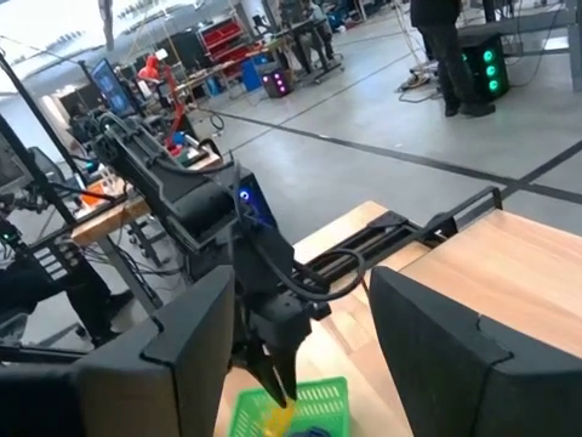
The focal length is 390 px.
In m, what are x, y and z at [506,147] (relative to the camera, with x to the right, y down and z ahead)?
(1.383, -0.458, 2.598)

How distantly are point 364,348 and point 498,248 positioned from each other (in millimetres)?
241

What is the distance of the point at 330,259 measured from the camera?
772 mm

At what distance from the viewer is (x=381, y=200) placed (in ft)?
8.666

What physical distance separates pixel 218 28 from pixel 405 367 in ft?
20.138

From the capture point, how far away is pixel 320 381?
49.5 cm

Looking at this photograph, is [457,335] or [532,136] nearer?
[457,335]

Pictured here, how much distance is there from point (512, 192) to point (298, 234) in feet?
4.165

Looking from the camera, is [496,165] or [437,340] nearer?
[437,340]

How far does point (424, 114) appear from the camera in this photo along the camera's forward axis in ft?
11.700

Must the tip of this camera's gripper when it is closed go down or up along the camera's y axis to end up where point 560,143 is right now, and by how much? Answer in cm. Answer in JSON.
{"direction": "up", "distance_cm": 46.1}

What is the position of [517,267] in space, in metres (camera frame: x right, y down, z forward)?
(0.228, 0.049, 0.408)

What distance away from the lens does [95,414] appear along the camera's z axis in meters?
0.036

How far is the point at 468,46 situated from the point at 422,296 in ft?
11.748

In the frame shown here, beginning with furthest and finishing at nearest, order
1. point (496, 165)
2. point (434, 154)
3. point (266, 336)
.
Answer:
point (434, 154) > point (496, 165) > point (266, 336)

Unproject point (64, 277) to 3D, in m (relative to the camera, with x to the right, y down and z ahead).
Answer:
(-1.110, 0.288, 1.867)

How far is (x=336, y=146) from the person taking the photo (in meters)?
3.739

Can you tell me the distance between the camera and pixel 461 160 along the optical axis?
2.679 metres

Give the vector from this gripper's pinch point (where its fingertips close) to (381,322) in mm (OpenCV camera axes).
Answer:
(17, 8, -12)

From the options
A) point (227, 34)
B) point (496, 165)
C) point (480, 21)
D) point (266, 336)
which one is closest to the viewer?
point (266, 336)

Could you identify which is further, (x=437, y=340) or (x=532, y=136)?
(x=532, y=136)

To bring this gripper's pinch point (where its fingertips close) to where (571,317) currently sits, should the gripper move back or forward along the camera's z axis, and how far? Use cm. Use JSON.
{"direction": "forward", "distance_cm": 23.0}

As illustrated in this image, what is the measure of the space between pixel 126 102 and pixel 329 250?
2752 mm

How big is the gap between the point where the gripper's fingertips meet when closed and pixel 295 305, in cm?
29.4

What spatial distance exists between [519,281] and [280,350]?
24.6 cm

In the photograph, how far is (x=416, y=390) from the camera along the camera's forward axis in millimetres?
82

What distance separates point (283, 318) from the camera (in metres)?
0.390
